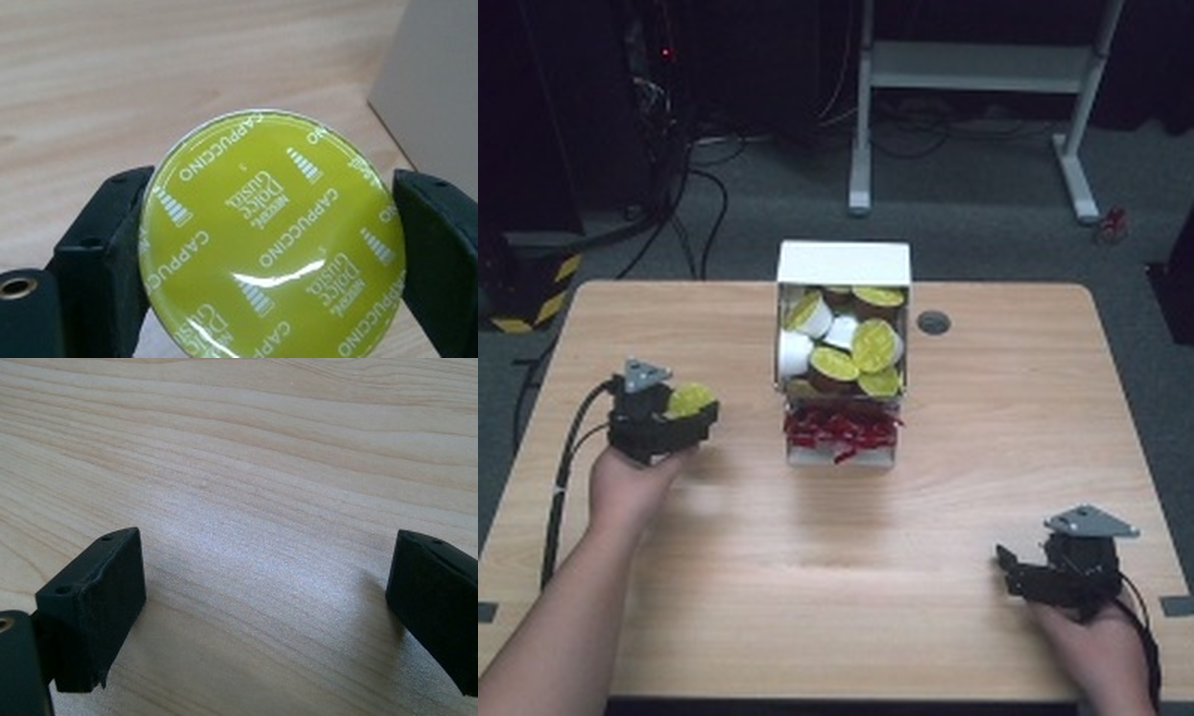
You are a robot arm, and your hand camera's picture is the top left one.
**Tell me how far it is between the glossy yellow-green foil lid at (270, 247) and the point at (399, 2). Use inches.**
Straight line: 10.9 inches.

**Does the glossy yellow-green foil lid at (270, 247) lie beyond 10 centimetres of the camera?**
no

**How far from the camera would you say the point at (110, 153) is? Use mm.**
It's 206 millimetres away.

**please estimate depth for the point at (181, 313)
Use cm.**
That's 7.2 centimetres.

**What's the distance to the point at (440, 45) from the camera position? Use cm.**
Looks like 18.7 centimetres.

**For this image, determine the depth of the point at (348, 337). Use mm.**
It's about 75 millimetres away.

